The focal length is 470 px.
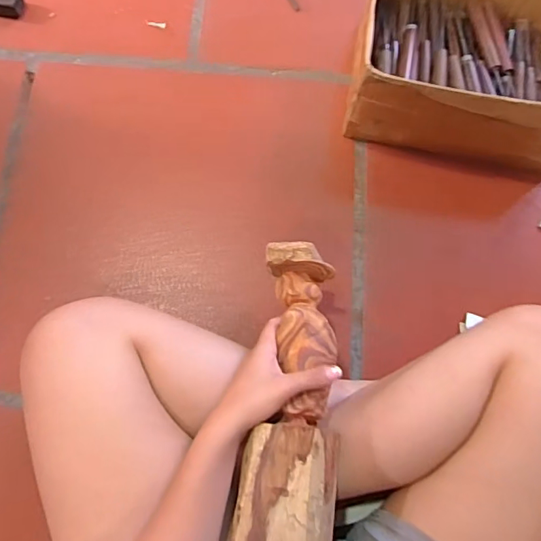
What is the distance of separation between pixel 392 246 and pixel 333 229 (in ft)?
0.423

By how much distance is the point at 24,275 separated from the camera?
63.6cm

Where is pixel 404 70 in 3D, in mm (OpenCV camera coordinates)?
(187, -279, 659)

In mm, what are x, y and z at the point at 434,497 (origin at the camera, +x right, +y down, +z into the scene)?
(160, 222, 462)

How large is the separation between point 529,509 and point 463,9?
0.675 meters

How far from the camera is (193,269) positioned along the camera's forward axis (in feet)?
2.140

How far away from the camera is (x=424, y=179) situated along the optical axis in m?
0.746

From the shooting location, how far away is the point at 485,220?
68.8 centimetres

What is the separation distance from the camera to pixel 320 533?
1.392 feet

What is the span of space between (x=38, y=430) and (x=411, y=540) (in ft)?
1.213

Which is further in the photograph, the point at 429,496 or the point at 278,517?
the point at 429,496

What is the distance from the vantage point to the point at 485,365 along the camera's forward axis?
0.453 metres

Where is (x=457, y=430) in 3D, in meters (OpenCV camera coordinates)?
(0.179, 0.153, 0.453)

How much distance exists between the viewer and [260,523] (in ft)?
1.392

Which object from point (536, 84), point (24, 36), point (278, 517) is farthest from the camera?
point (24, 36)

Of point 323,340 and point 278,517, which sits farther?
point 323,340

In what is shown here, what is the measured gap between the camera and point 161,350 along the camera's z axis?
0.491 meters

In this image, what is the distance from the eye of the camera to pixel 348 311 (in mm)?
644

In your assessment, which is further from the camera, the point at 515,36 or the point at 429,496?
the point at 515,36

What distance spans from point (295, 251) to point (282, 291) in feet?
0.162

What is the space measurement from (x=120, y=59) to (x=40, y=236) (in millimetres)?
306

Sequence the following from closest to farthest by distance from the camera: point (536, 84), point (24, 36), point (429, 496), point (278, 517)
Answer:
point (278, 517) → point (429, 496) → point (536, 84) → point (24, 36)

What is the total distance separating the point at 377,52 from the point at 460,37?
12.9cm
